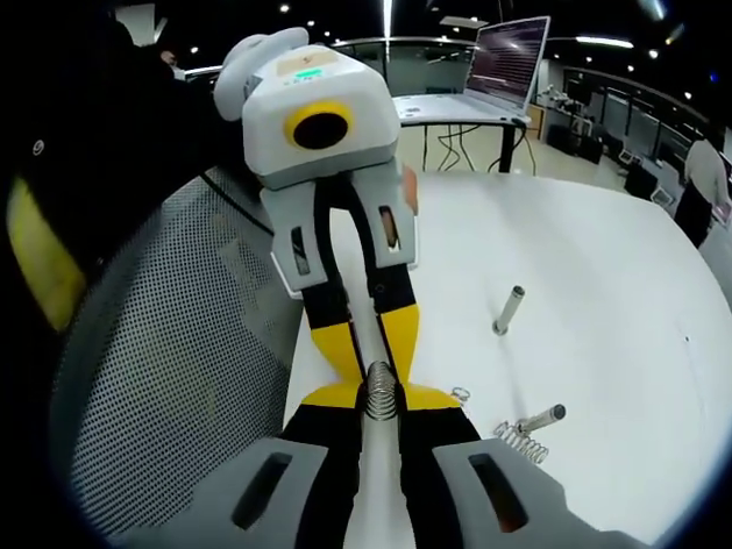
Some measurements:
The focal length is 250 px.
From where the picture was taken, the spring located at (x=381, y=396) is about 11 centimetres away.
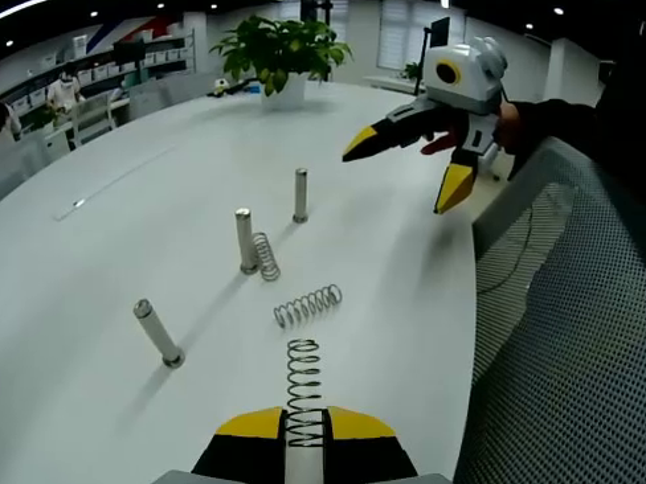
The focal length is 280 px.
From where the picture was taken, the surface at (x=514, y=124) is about 25 centimetres away.
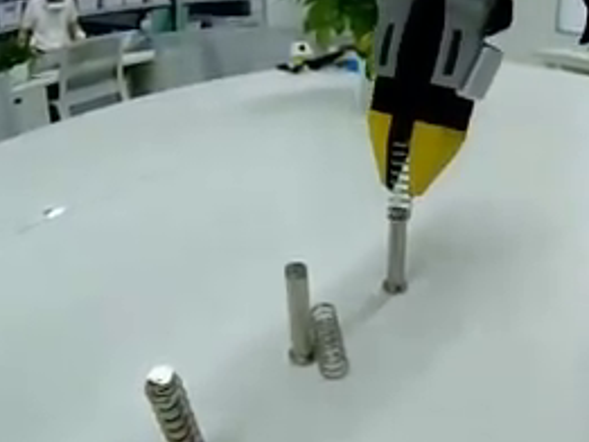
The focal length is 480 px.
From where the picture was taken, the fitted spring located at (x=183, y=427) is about 18 centimetres away.
